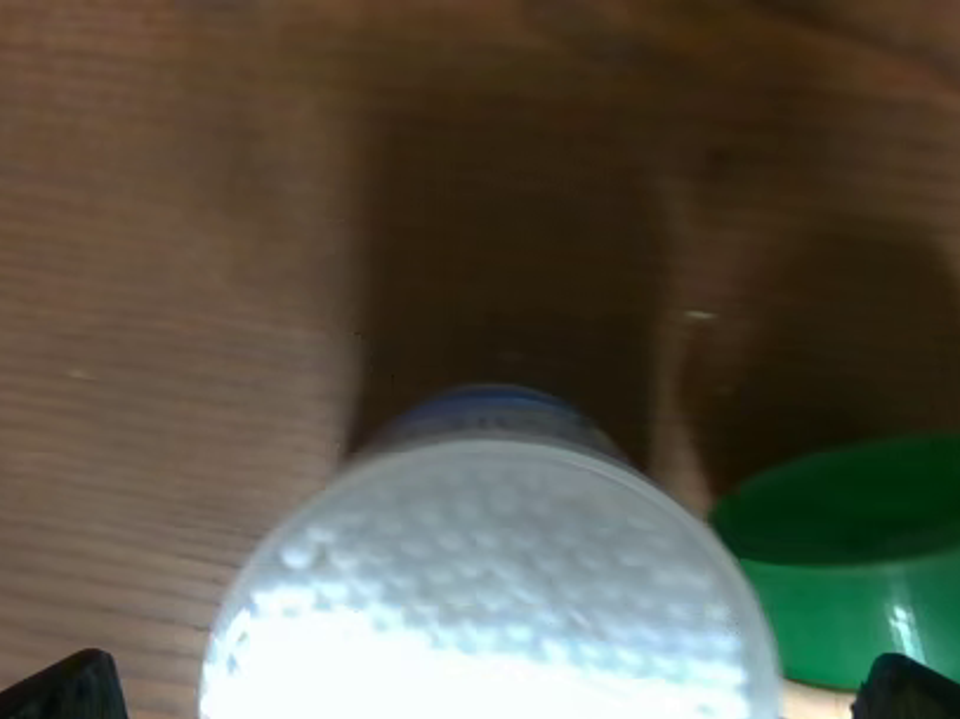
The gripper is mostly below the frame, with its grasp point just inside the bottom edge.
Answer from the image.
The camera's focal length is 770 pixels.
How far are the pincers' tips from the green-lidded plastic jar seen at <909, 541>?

7.8 centimeters.

